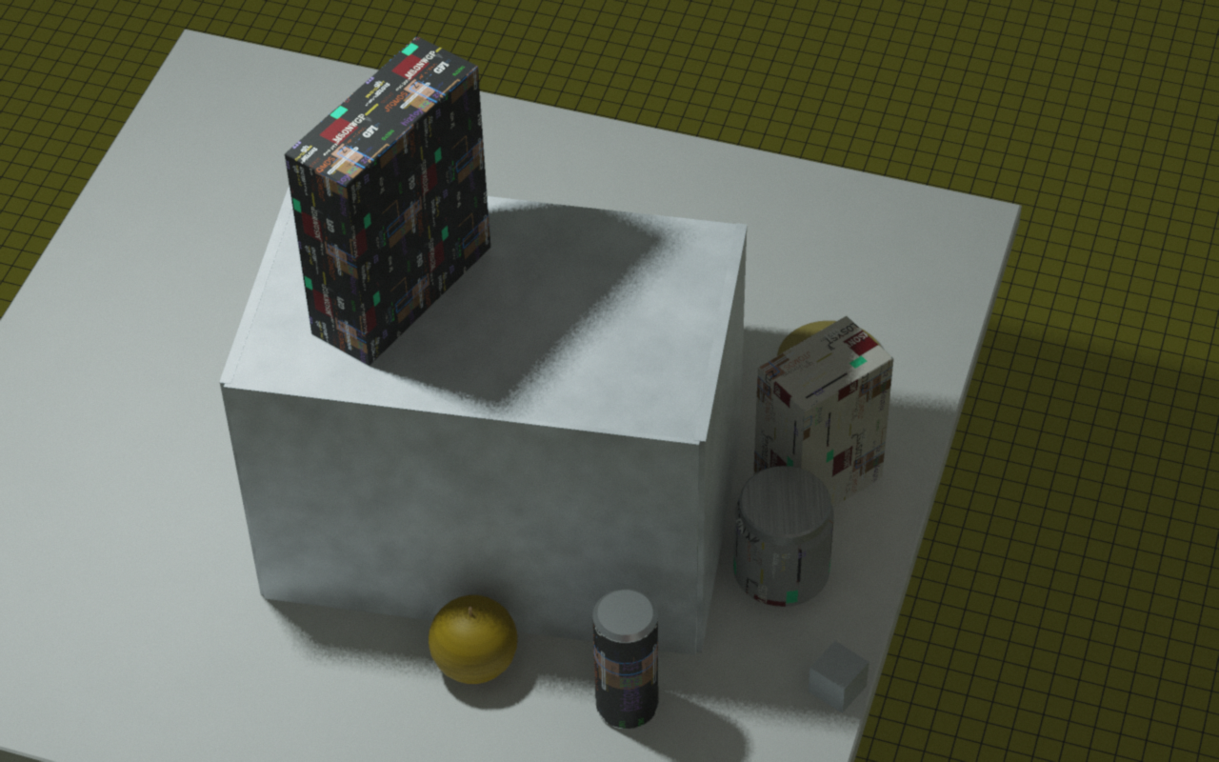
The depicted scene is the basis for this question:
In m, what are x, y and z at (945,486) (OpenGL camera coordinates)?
(0.404, -0.127, -3.200)

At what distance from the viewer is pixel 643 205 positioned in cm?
264.3

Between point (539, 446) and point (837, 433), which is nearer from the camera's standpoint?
point (539, 446)

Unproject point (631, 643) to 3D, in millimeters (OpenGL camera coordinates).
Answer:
(18, -211, -2139)

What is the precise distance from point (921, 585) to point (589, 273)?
104.1cm

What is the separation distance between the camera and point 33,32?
3765mm

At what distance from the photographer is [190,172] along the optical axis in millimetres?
2683

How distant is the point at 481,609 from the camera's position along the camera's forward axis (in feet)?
7.336

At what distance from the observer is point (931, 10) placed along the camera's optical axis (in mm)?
3767

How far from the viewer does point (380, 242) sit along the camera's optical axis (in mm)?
2054

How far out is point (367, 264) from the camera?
2.052 meters

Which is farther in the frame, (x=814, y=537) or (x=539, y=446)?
(x=814, y=537)

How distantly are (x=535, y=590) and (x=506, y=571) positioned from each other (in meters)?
0.032

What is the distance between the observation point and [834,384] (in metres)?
2.268

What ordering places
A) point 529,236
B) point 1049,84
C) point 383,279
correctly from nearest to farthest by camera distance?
point 383,279, point 529,236, point 1049,84

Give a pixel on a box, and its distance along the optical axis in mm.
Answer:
(390,199), 2038 mm

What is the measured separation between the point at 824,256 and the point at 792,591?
0.428 metres

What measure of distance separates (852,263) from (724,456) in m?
0.383
